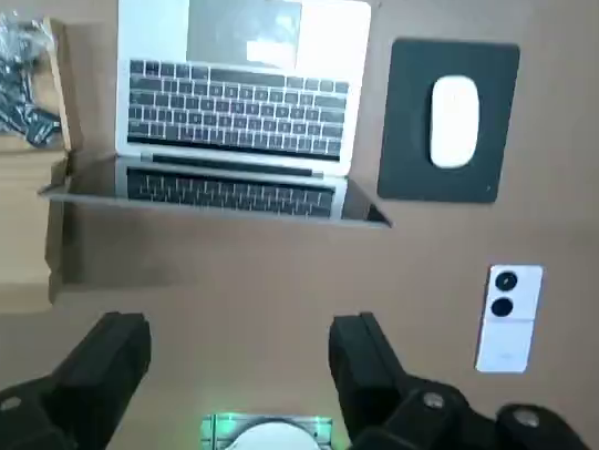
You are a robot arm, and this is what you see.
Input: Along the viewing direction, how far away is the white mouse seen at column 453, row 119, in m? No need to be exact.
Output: 0.53
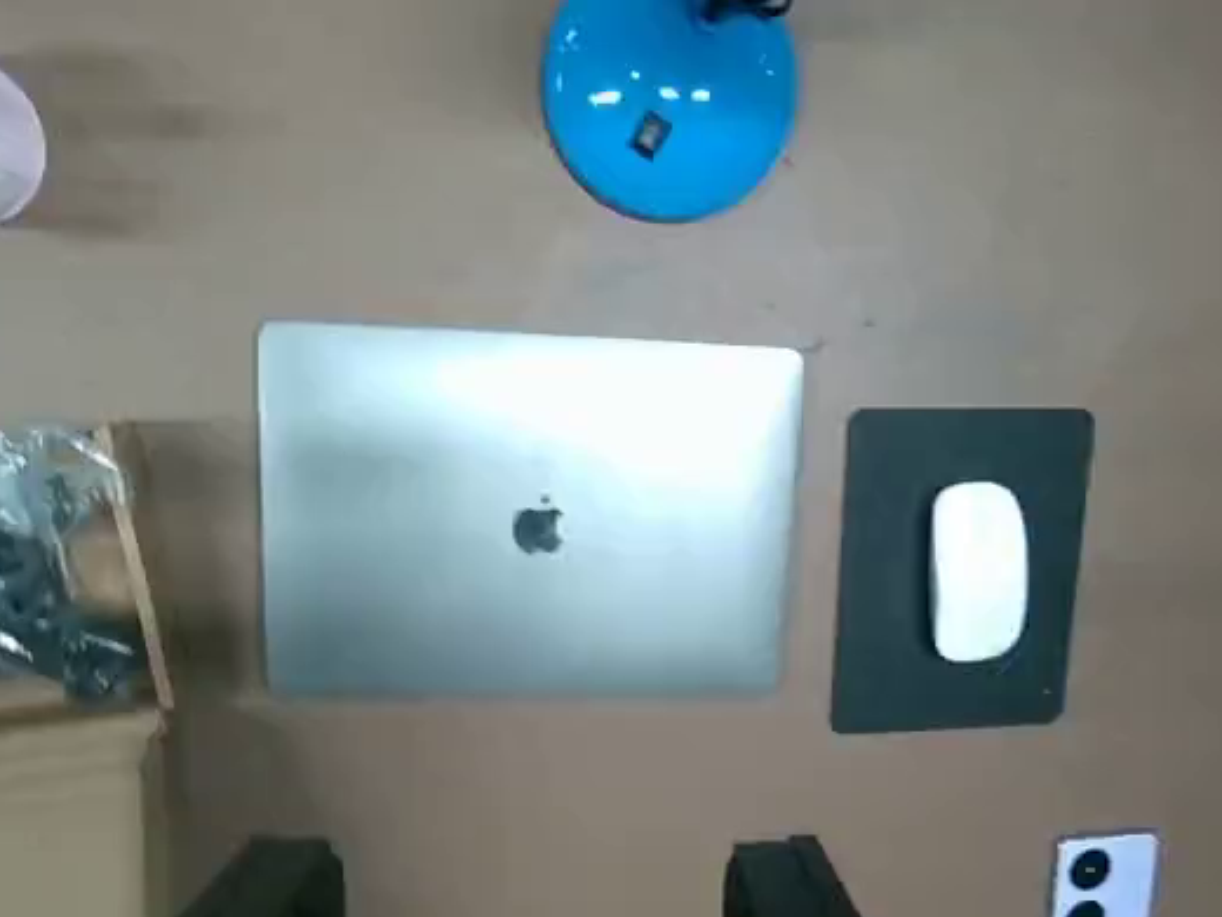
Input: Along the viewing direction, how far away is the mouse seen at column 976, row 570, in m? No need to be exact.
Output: 0.55
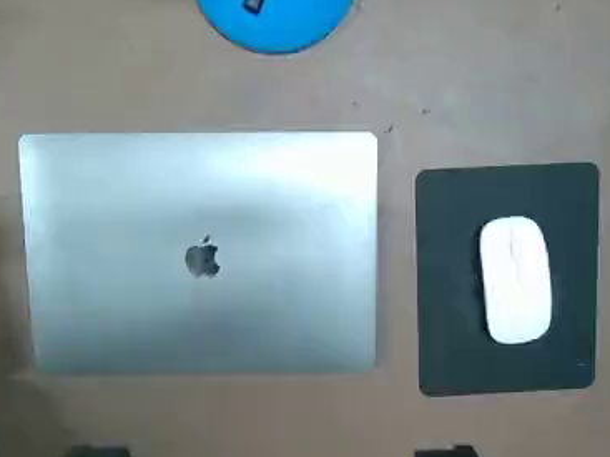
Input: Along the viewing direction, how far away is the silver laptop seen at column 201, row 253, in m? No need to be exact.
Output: 0.56
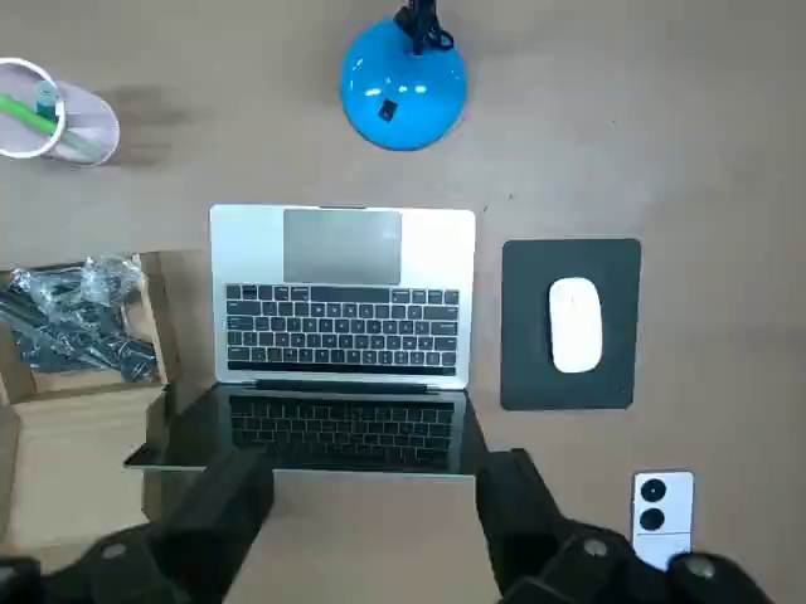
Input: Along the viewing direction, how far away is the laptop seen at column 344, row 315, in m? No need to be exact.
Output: 0.57
